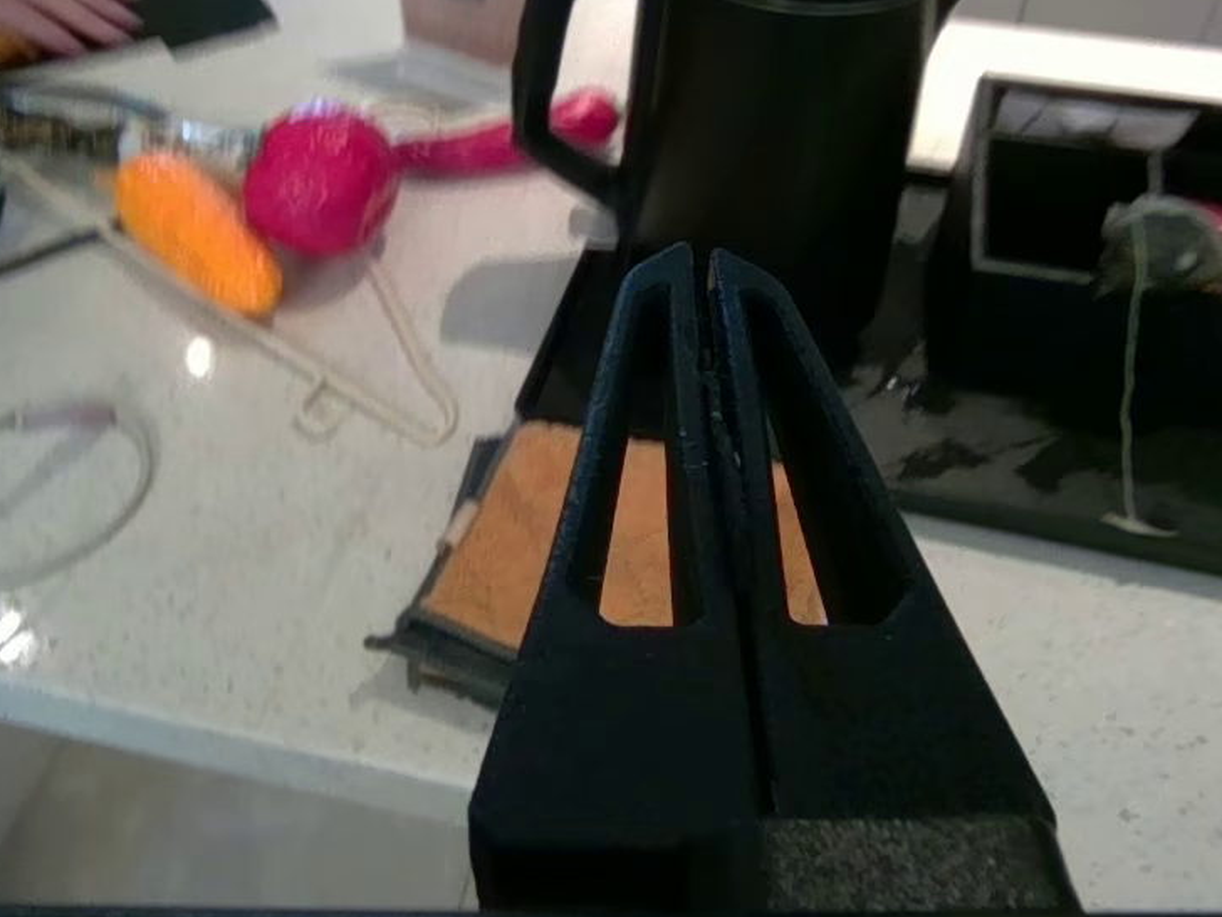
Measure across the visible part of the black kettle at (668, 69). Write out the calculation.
Actual size: about 17.8 cm
Edge pixels: (520, 24), (908, 143)
Size in pixels = sqrt((908 - 520)^2 + (143 - 24)^2) = 406 px
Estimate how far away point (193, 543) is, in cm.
44.9
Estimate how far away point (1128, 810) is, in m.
0.375
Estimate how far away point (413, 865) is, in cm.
114.4
